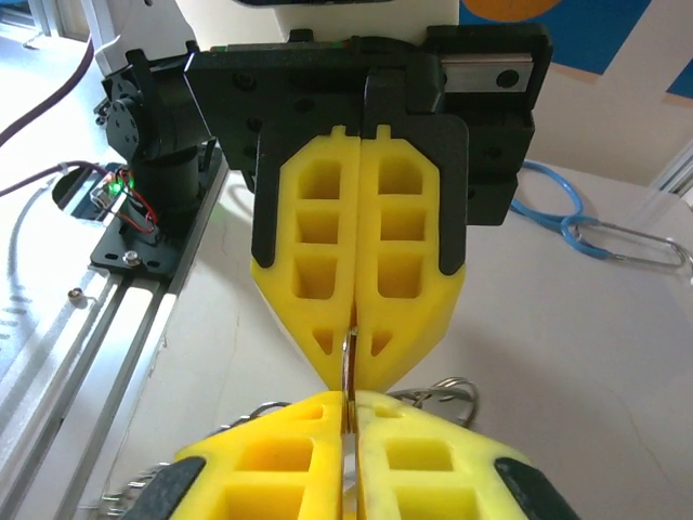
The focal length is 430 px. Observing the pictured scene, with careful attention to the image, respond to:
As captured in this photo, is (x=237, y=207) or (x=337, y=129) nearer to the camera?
(x=337, y=129)

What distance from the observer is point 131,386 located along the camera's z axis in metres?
0.300

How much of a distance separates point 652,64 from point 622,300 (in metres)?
0.375

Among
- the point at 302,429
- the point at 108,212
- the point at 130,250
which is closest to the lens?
the point at 302,429

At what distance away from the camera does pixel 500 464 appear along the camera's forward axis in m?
0.062

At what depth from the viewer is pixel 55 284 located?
0.340 m

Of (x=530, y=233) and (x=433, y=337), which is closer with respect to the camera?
(x=433, y=337)

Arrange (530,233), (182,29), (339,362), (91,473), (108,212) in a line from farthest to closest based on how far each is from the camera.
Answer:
(530,233)
(108,212)
(182,29)
(91,473)
(339,362)

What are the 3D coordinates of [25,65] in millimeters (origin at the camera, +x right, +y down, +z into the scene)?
(-404, -246, 534)

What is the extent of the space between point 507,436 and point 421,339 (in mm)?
291

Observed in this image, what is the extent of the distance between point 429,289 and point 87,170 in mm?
451

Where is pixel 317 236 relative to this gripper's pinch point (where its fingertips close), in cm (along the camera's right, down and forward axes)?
(-0.8, -3.9, 1.4)

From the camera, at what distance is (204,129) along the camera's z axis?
345 mm

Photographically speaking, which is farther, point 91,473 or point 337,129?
point 91,473

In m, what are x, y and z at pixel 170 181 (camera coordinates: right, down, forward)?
(-0.153, -0.069, 0.374)

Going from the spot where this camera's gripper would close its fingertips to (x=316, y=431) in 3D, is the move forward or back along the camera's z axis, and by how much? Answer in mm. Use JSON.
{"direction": "back", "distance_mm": 22}

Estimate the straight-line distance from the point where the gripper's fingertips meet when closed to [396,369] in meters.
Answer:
0.014

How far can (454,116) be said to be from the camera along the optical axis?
0.108 metres

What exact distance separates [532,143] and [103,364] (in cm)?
68.6

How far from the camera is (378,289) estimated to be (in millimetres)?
105

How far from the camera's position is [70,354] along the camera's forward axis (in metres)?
0.305

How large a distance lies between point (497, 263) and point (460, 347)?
135 millimetres

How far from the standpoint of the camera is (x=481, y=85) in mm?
124

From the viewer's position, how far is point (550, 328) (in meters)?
0.429

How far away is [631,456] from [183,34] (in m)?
0.499

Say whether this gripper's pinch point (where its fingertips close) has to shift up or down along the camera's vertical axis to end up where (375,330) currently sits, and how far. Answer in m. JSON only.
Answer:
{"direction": "up", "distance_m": 0.018}

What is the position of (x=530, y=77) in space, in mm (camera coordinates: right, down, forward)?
(54, -53, 123)
